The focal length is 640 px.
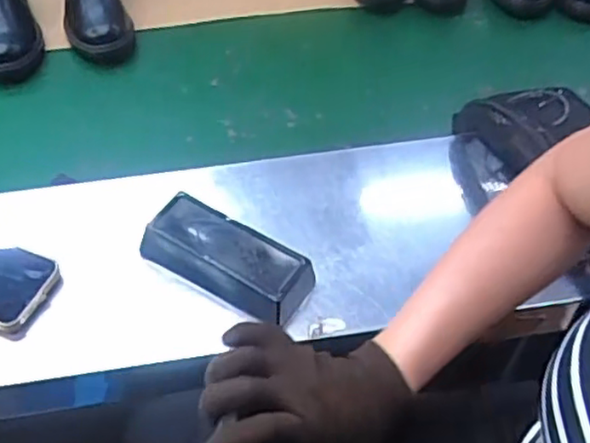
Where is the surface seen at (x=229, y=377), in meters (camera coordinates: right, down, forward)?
(-0.048, 0.111, 0.457)

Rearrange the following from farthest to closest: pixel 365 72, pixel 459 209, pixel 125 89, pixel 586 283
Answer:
pixel 365 72 > pixel 125 89 > pixel 459 209 > pixel 586 283

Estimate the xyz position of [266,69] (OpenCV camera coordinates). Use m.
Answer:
(-0.040, -0.206, 0.858)

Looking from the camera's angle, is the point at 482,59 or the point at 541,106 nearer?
the point at 541,106

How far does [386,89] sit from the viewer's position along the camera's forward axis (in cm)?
89.2

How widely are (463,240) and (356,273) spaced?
0.129m

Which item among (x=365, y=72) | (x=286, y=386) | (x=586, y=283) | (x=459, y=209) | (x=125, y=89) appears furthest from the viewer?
(x=365, y=72)

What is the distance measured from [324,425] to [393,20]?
2.252 feet

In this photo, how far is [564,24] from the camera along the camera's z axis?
973 millimetres

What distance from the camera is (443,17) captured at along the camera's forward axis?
0.987 meters

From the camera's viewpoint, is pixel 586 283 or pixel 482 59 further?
pixel 482 59

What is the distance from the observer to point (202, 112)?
79.9cm

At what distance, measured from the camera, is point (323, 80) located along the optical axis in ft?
2.847

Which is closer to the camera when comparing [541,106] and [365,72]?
[541,106]

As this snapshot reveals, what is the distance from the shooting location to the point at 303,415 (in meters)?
0.452

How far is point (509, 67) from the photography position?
931mm

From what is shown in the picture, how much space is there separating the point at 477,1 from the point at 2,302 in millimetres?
813

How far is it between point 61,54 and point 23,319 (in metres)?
0.459

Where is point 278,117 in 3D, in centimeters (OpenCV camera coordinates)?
(-2.2, -12.9, 79.3)

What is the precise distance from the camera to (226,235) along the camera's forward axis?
0.591 metres

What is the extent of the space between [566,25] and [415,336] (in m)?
0.671

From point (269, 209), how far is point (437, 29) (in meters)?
0.480

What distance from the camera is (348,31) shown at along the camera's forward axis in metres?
0.925
